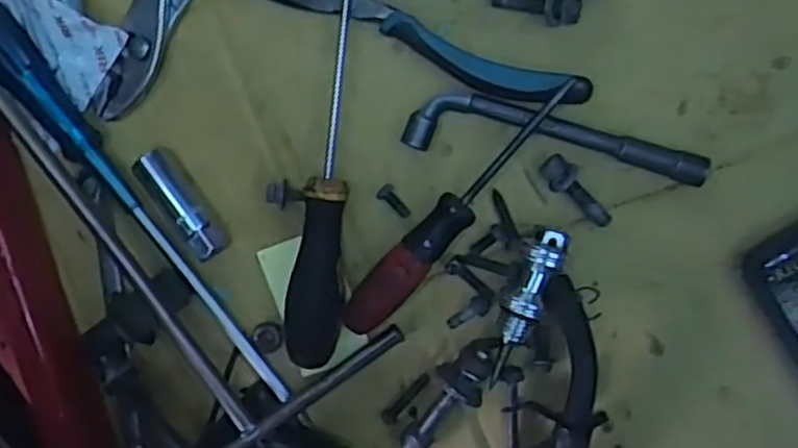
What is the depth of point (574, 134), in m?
0.38
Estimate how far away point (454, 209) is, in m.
0.38
